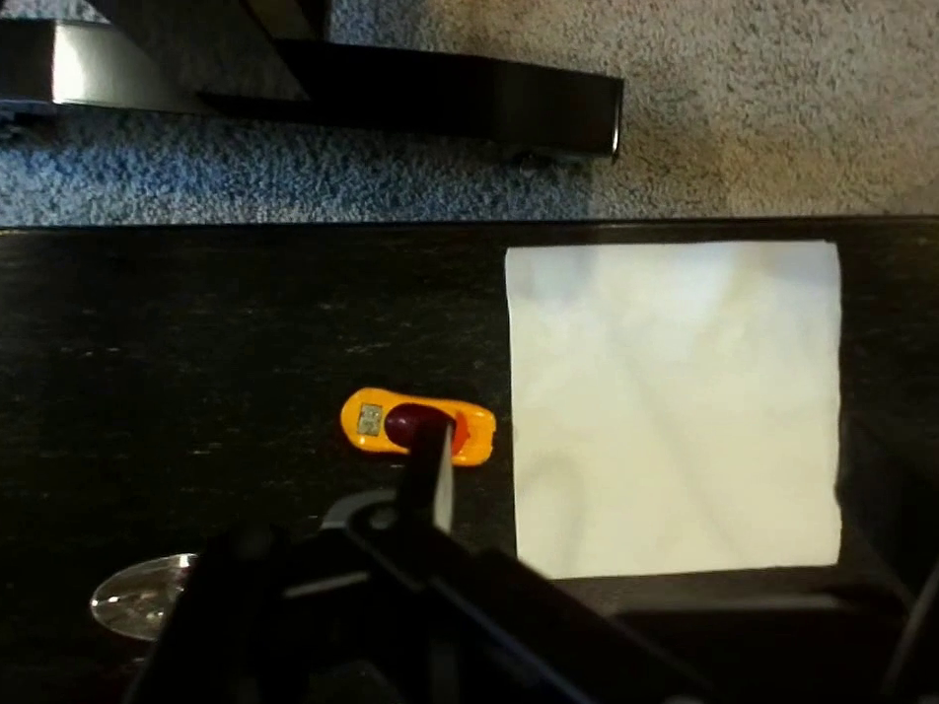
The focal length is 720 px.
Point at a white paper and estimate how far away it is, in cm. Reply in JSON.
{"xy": [676, 336], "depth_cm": 35.9}
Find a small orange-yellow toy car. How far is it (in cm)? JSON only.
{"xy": [382, 415], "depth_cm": 34.4}
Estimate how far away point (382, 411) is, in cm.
34.3
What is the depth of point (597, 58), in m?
0.745
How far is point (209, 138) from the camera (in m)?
0.748
